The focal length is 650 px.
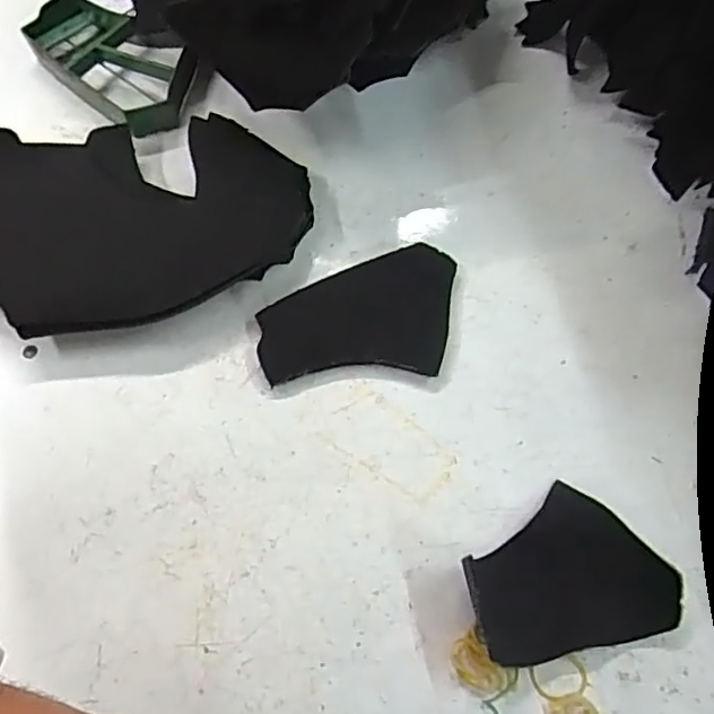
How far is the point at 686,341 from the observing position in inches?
17.59

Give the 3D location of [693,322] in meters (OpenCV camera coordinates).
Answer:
(0.234, -0.024, 0.449)

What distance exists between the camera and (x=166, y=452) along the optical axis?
0.436 m

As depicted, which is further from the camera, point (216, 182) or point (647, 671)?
point (216, 182)

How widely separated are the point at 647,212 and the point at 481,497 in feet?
0.842

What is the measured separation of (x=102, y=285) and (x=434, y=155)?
0.293m

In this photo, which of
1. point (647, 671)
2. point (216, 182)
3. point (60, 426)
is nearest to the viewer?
point (647, 671)

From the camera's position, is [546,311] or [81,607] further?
[546,311]

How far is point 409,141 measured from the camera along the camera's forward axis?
54.2 centimetres

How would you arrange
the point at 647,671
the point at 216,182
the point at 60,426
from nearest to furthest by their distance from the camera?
the point at 647,671 → the point at 60,426 → the point at 216,182

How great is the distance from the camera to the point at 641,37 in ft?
1.671

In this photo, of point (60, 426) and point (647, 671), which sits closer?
point (647, 671)

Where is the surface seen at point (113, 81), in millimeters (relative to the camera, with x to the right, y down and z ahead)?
(-217, -246, 577)

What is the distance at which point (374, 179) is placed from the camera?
1.738 feet

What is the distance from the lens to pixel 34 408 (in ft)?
1.480

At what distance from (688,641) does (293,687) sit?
9.05 inches

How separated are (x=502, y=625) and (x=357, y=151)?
1.241ft

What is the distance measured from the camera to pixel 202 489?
1.392ft

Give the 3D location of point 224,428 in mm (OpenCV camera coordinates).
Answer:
(-91, 49, 443)

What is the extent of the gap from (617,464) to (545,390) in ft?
0.218

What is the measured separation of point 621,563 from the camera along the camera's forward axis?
37.8 cm

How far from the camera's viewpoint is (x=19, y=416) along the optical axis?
44.8cm

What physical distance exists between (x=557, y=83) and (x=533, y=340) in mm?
238
